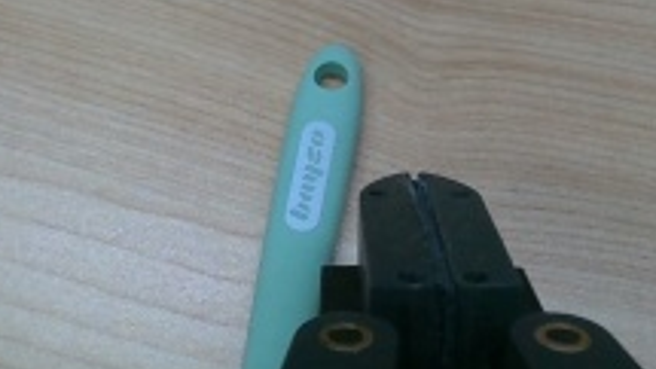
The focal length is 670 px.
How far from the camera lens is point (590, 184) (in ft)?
0.461

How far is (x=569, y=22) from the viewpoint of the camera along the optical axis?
0.512ft

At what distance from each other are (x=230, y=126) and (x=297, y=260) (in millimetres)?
37

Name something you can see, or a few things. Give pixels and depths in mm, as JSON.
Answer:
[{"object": "mint spatula", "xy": [312, 199], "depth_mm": 134}]

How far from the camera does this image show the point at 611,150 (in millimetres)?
143

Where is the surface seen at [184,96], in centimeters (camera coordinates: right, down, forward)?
(-3.2, -2.0, 15.3)

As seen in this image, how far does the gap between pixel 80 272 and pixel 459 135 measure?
0.280 feet

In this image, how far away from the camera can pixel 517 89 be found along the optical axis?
0.150 metres

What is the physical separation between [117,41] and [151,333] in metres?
0.070

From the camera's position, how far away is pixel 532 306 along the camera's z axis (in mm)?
77

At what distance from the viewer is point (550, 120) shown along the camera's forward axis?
147mm

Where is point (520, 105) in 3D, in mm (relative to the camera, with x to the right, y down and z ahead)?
(44, -18, 148)

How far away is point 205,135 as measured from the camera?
0.488 ft

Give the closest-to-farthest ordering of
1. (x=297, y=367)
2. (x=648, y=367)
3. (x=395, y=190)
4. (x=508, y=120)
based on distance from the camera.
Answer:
1. (x=297, y=367)
2. (x=395, y=190)
3. (x=648, y=367)
4. (x=508, y=120)

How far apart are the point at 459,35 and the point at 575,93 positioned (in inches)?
1.18

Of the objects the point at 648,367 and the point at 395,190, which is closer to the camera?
the point at 395,190

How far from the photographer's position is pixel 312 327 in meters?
0.072

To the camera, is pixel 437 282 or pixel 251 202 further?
pixel 251 202
